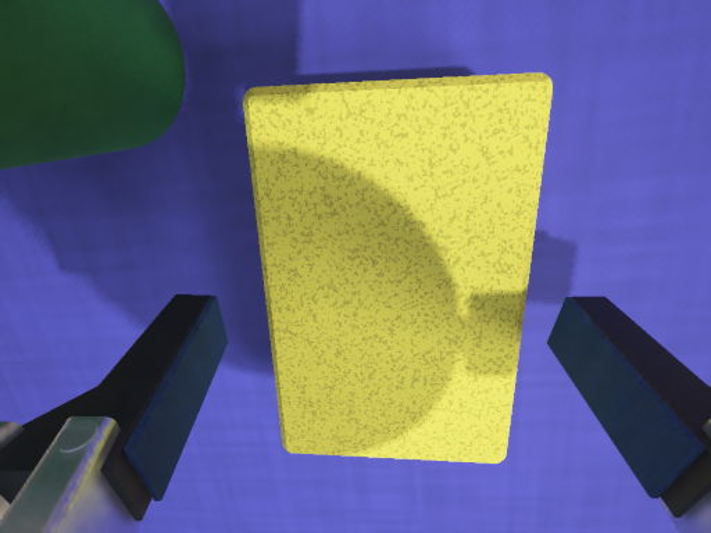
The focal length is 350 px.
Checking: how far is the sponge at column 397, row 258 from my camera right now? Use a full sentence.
As far as I can tell, the sponge at column 397, row 258 is 8.1 cm from the camera.
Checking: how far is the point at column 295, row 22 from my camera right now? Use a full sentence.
As far as I can tell, the point at column 295, row 22 is 9.7 cm from the camera.
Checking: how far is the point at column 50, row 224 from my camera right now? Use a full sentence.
As far as I can tell, the point at column 50, row 224 is 12.2 cm from the camera.
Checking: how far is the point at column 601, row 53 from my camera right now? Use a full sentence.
As far as I can tell, the point at column 601, row 53 is 9.3 cm from the camera.
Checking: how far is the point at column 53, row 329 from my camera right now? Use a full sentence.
As far as I can tell, the point at column 53, row 329 is 13.6 cm from the camera.
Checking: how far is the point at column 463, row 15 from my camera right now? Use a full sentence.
As far as I can tell, the point at column 463, row 15 is 9.3 cm from the camera.
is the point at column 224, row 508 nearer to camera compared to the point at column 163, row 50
No
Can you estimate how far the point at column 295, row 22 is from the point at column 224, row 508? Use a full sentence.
Measured point to point, the point at column 224, row 508 and the point at column 295, row 22 are 19.3 cm apart.
